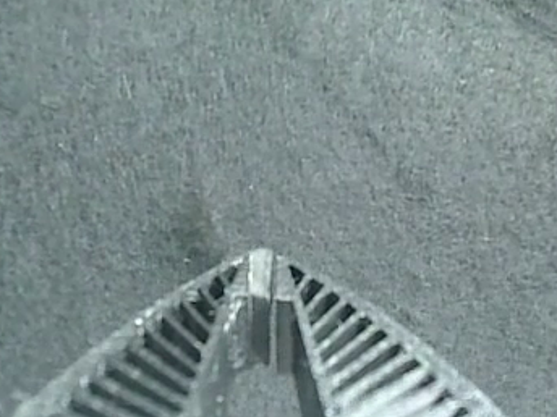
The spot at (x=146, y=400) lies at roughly 3.8 in from the camera.
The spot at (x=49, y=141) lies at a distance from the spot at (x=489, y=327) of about 4.2 in.
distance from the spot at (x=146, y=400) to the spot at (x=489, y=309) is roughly 3.8 in
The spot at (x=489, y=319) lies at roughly 6.5 in from the camera.
